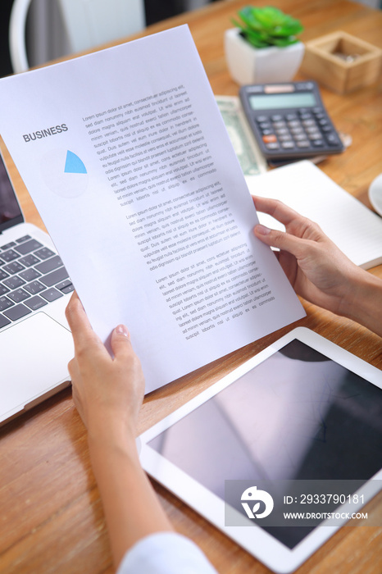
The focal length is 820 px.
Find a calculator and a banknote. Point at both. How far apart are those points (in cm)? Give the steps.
Calculator: pixel (289, 120), depth ≈ 115.0 cm
Banknote: pixel (241, 135), depth ≈ 116.0 cm
Gap in the image plane ≈ 6.9 cm
Depth gap = 116.0 - 115.0 = 1.0 cm
Total distance = sqrt(gap in the image plane^2 + depth gap^2) = sqrt(6.9^2 + 1.0^2) = 7.0 cm
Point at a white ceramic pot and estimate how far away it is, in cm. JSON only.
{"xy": [261, 60], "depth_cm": 121.3}
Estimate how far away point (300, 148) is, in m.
1.114
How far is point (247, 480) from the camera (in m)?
0.786
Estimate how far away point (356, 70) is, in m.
1.249
